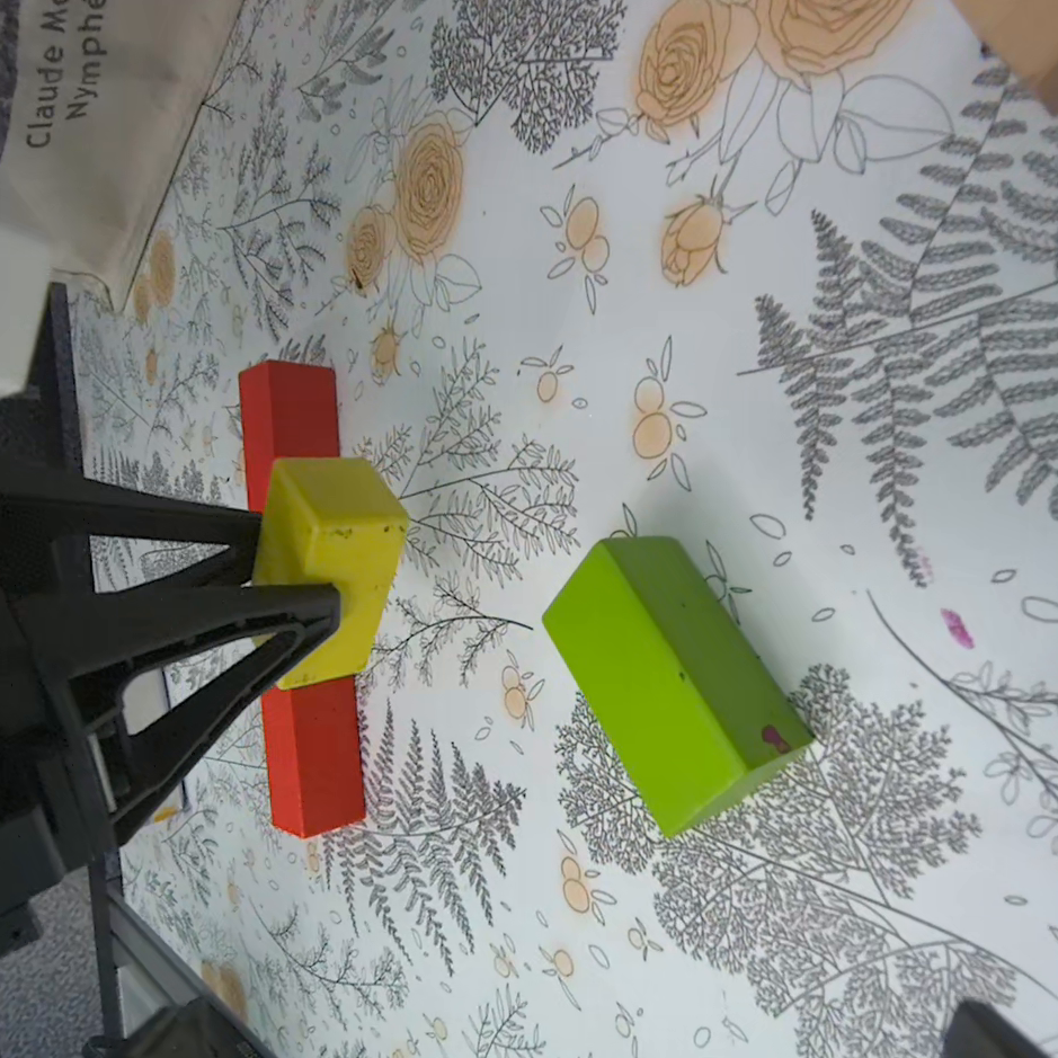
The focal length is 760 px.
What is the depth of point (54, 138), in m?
0.366
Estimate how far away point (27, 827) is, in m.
0.148
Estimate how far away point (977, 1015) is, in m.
0.090
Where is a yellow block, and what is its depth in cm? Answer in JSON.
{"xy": [335, 565], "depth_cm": 21.0}
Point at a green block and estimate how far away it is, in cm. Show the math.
Pixel: (676, 683)
Edges: (586, 556), (746, 795)
Size in the image = √((746 − 586)² + (795 − 556)²) = 288 px
Actual size ≈ 6.2 cm
Distance from the camera = focal length × actual size / size in the image = 760 × 6.2 / 288 = 16.4 cm
